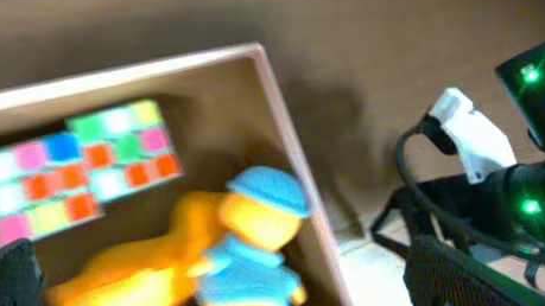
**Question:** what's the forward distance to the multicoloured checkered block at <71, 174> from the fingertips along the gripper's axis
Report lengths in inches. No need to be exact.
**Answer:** 5 in

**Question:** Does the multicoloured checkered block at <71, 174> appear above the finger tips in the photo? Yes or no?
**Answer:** yes

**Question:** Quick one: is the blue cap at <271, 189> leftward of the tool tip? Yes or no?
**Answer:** no

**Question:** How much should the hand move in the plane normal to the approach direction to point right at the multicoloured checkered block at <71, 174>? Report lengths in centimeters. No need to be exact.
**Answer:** left by 10 cm, then down by 6 cm

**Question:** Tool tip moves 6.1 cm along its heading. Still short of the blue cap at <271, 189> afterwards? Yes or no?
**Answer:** yes

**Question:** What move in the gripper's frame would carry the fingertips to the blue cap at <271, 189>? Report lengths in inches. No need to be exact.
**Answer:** right by 1 in, then down by 3 in, then forward by 5 in

